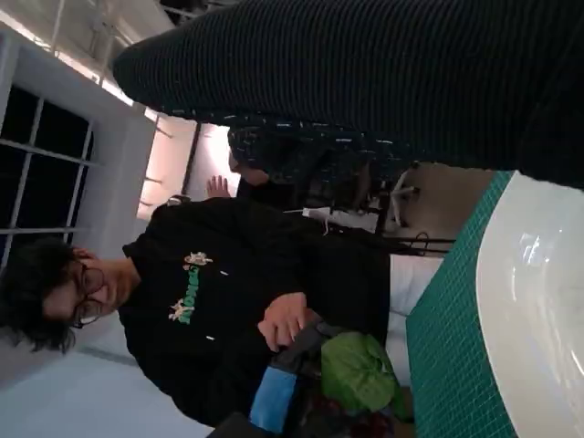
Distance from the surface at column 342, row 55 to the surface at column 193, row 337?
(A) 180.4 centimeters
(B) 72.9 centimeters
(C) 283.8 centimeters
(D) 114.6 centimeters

B

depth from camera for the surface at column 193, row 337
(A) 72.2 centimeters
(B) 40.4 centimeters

A

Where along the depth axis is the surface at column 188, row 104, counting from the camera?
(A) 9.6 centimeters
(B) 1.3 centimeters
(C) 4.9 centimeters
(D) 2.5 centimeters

A

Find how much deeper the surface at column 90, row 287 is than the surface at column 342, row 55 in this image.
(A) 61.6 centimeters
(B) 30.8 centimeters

A

